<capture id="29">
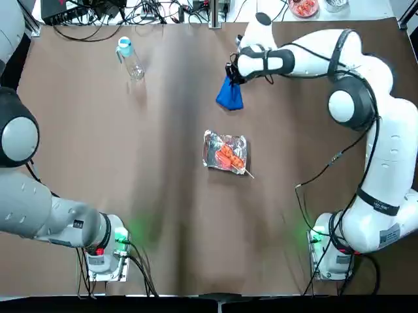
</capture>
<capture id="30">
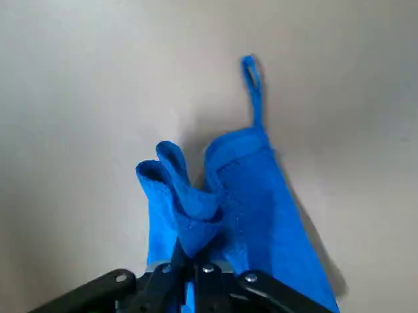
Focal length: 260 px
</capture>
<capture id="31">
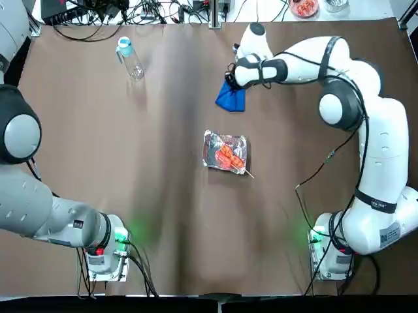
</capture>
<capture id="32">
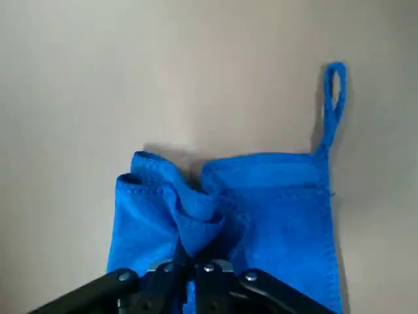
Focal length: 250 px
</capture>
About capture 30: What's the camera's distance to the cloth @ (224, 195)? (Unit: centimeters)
It's 16.3 centimeters away.
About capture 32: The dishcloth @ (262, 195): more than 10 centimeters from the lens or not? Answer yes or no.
yes
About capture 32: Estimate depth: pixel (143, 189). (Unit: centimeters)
Roughly 14.5 centimeters.
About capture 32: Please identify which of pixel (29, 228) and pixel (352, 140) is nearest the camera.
Should be pixel (352, 140).
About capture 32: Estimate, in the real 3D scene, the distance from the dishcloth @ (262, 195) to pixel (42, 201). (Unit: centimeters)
It comes to 16.5 centimeters.
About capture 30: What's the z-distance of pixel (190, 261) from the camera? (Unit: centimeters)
It's 13.1 centimeters away.
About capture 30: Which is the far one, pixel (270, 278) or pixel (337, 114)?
Pixel (337, 114) is the farther one.
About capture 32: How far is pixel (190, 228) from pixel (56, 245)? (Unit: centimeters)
Close to 13.2 centimeters.
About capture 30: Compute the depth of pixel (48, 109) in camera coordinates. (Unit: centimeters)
Looks like 22.5 centimeters.
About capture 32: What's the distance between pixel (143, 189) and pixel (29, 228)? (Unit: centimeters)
It's about 12.5 centimeters.
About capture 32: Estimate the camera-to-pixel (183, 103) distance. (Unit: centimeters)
Estimated at 14.9 centimeters.
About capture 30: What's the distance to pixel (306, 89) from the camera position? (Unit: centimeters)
Around 16.3 centimeters.
